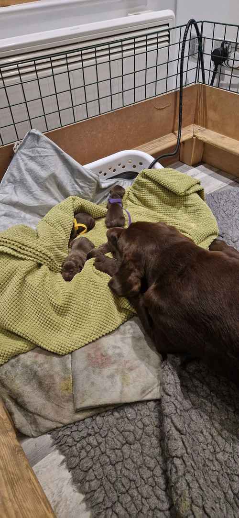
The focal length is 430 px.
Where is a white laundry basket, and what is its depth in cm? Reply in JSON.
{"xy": [123, 163], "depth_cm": 178.5}
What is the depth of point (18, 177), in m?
1.492
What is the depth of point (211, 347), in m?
1.018
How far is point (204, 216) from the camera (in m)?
1.517
